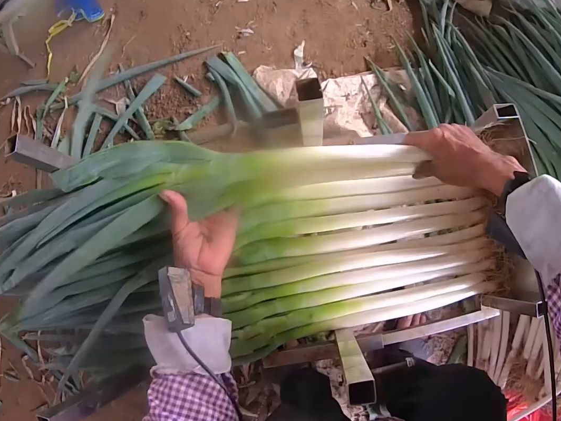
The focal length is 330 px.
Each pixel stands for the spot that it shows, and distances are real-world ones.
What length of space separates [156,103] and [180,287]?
0.65 m

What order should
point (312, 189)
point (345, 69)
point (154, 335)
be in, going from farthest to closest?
point (345, 69) → point (312, 189) → point (154, 335)

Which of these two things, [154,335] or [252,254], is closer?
[154,335]

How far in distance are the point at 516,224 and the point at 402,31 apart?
2.476 feet

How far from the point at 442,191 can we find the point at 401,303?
0.19 m

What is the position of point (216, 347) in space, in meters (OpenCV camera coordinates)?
(-0.074, 0.155, 0.342)

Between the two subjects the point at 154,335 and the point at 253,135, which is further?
the point at 253,135

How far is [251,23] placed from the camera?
0.84 metres

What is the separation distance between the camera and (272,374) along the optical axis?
0.65 m

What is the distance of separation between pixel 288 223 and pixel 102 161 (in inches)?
10.96

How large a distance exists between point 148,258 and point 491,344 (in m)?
0.75

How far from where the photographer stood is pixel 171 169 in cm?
38.9

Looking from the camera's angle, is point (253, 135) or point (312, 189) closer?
point (312, 189)

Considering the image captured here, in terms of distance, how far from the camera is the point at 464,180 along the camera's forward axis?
0.35 metres

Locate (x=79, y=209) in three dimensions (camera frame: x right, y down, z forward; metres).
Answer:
(-0.286, -0.005, 0.399)

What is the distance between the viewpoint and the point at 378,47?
30.49 inches

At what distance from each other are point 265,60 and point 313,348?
70.1cm

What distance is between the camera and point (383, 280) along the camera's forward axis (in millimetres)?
465

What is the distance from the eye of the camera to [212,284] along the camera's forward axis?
390mm

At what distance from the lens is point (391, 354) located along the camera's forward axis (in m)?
0.59

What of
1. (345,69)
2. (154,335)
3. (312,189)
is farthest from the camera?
(345,69)

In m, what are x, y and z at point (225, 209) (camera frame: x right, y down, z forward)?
(-0.077, -0.002, 0.450)

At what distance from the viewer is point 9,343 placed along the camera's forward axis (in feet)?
2.48
